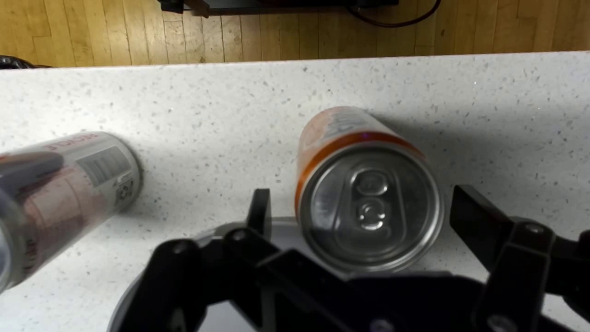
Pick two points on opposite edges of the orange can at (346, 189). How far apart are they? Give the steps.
Physical size ~ 5.5 cm
Edges: (296, 189), (439, 189)
Apparent size = 439 - 296 = 143 px
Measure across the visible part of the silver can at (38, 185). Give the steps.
Physical size ~ 5.2 cm
Edges: (14, 151), (77, 239)
Apparent size = sqrt((77 - 14)**2 + (239 - 151)**2) = 108 px
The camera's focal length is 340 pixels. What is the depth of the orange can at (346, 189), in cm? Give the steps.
Depth = focal length * physical size / apparent size = 340 * 5.5 / 143 = 13.1 cm
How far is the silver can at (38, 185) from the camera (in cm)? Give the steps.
Depth = focal length * physical size / apparent size = 340 * 5.2 / 108 = 16.4 cm
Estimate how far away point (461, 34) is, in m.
1.007
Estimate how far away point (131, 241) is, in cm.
24.9
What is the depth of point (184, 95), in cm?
22.0
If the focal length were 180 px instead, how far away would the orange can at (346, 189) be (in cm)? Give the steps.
Depth = focal length * physical size / apparent size = 180 * 5.5 / 143 = 6.9 cm
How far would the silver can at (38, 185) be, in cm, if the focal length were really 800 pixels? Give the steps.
Depth = focal length * physical size / apparent size = 800 * 5.2 / 108 = 38.5 cm
